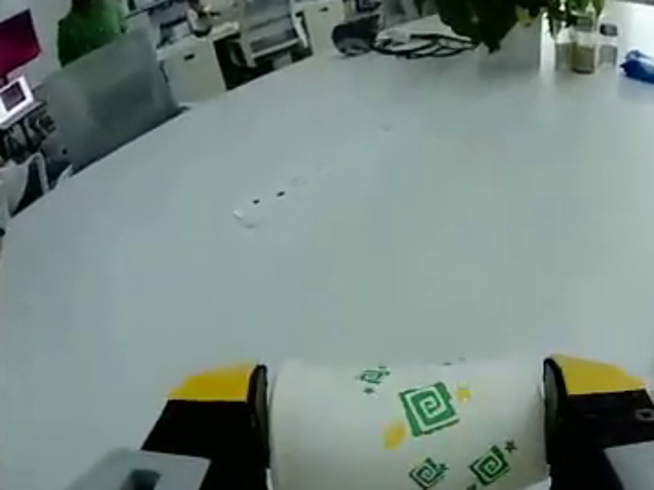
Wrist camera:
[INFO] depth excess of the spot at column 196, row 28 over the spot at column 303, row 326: 293.7 cm
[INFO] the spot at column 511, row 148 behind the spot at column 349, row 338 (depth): 14.1 cm
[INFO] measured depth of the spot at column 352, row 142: 56.9 cm
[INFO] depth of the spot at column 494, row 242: 34.4 cm
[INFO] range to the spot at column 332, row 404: 10.6 cm
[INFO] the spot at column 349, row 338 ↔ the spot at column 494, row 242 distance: 16.3 cm
